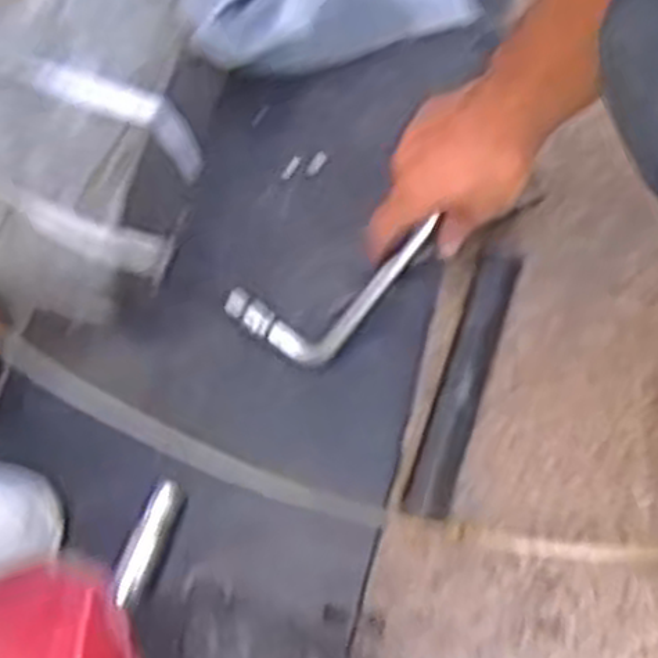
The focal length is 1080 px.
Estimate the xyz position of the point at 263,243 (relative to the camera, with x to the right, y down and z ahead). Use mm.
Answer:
(-49, -67, 843)

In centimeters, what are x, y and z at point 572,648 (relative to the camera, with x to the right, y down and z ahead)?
(16.2, 21.2, 71.5)

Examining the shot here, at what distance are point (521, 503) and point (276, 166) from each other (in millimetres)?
327

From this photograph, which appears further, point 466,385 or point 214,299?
point 214,299

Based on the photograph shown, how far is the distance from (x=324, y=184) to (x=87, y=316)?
0.676ft

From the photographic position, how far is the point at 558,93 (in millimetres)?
587

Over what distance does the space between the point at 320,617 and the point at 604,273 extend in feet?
1.07

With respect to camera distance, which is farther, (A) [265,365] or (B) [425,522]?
(A) [265,365]

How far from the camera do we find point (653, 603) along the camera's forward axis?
2.356 feet

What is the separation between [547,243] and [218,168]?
266 mm

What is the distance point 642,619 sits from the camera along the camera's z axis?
28.19 inches

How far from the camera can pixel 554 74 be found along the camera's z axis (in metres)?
0.58

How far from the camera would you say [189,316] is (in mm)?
838

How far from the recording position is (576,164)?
832 millimetres

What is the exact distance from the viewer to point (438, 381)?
2.575 ft

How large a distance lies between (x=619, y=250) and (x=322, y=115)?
0.860 feet

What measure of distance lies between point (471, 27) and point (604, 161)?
0.16 meters

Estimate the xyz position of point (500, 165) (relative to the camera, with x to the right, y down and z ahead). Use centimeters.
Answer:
(10.4, -9.9, 64.5)

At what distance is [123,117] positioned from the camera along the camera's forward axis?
2.534 feet

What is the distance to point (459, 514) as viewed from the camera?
2.433 ft
